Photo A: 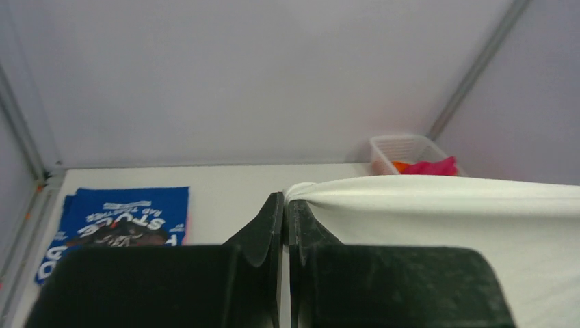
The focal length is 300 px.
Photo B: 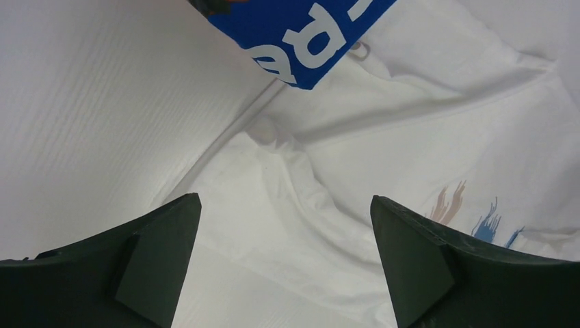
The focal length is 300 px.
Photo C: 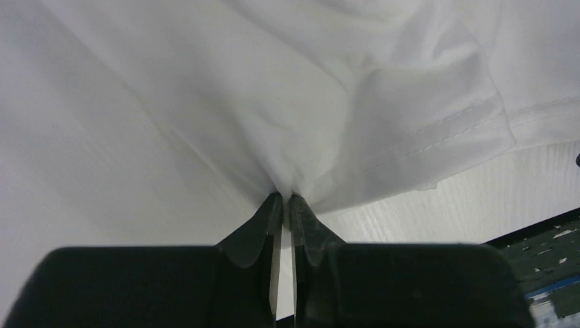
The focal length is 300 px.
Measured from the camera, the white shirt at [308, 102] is 12.7 cm away.
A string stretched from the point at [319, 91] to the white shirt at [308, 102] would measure 0.7 cm.
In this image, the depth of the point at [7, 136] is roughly 12.4 cm.
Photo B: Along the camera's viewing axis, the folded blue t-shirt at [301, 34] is 15.4 cm out.
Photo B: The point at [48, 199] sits 21.1 cm from the camera.
